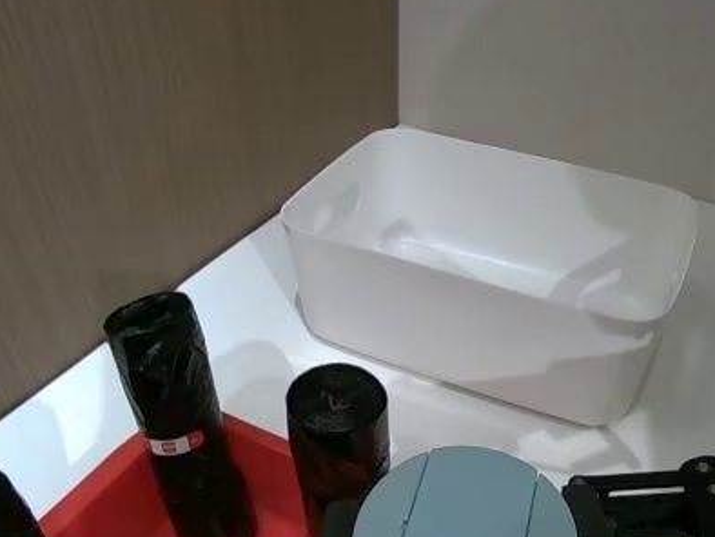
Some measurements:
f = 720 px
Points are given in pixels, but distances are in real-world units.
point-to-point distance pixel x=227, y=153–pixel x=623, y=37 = 0.434m.
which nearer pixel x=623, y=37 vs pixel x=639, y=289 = Pixel x=639, y=289.
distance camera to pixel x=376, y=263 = 0.515m.
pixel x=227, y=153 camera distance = 0.693m.
